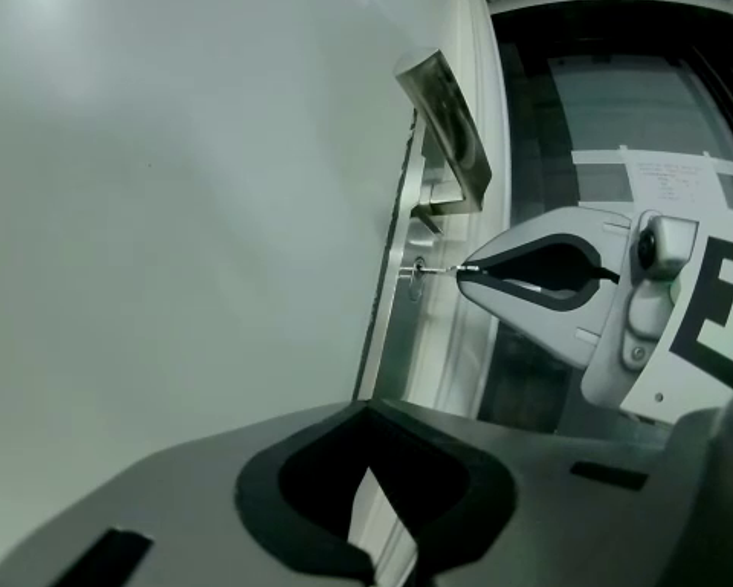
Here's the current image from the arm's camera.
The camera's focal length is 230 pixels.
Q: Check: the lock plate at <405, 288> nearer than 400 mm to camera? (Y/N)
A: Y
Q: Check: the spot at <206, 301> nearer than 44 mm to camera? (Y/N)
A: N
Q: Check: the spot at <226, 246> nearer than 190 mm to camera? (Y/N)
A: Y
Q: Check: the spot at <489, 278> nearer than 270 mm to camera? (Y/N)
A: Y
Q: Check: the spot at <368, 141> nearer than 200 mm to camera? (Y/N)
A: Y
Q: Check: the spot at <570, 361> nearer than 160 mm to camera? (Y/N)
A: Y
